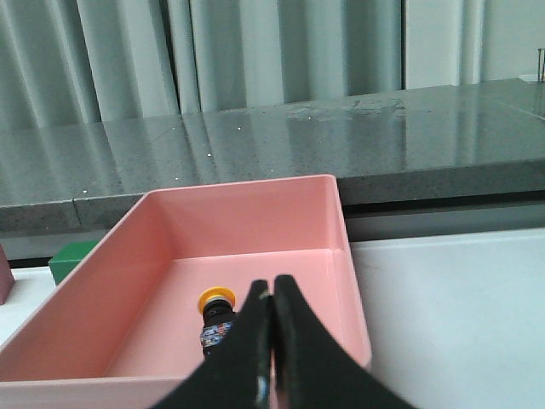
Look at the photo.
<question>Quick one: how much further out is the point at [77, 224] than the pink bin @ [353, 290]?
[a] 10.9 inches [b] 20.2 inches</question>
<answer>[a] 10.9 inches</answer>
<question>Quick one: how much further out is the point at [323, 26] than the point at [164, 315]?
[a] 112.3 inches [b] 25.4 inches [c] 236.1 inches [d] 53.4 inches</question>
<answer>[b] 25.4 inches</answer>
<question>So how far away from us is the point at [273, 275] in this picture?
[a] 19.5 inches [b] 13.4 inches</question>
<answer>[a] 19.5 inches</answer>
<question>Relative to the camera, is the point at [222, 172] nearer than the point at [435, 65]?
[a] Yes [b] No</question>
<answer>[a] Yes</answer>
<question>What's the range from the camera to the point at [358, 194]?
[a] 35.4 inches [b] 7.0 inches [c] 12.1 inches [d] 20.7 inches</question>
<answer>[d] 20.7 inches</answer>
